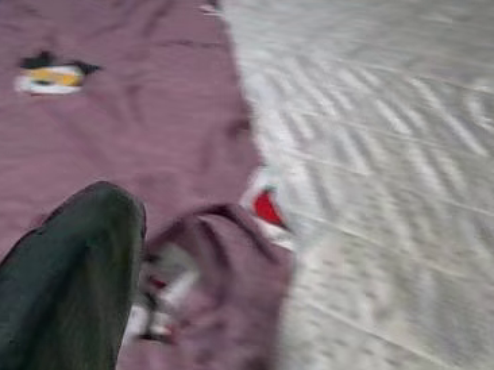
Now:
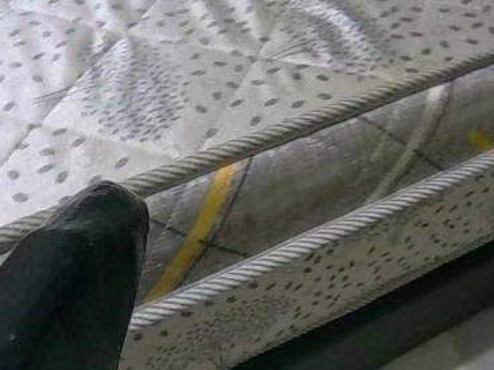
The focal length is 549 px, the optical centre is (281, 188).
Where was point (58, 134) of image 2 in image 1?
[396, 349]
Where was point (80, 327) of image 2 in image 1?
on the gripper
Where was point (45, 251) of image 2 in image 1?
on the gripper
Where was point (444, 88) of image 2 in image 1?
out of view
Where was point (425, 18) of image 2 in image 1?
out of view
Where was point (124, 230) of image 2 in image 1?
on the gripper
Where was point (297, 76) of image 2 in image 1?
out of view
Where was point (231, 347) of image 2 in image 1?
out of view
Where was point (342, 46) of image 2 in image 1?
out of view
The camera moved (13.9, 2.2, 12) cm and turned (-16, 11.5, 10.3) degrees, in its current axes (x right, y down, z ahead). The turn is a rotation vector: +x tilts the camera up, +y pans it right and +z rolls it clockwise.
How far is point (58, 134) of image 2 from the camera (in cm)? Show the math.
Match in image 1: (396, 349)
Lens distortion: small
With the camera's turn undone = (396, 349) rotated by (16, -11.5, -10.3) degrees = (294, 178)
Shift in x = 294 - 58 = 236 px
Pixels from centre = 294 - 281 = 13 px
Depth = (focal length * move right - pixels from centre * move ahead) / shift = (549 * 13.9 - 13 * 12) / 236 = (7631.1 - 156) / 236 = 7475.1 / 236 = 31.7 cm
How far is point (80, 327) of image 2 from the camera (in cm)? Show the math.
Match in image 1: it moves with the camera, so can't triangulate
Depth: about 7.0 cm
